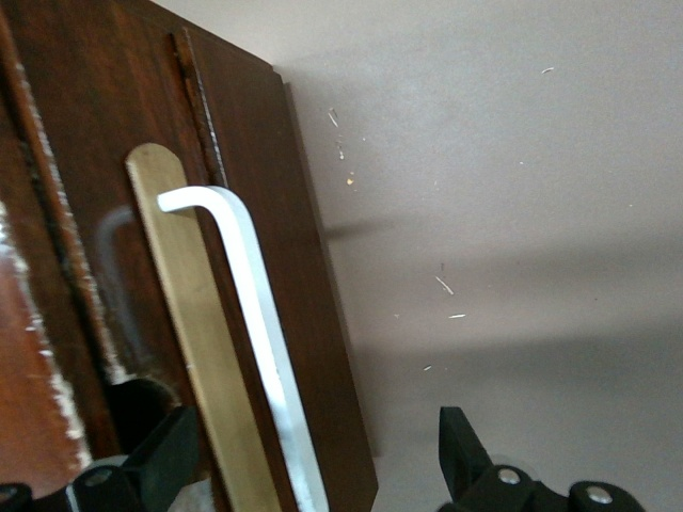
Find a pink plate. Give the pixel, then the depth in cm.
no pink plate in view
Where in the image can you see the handle?
(310, 469)
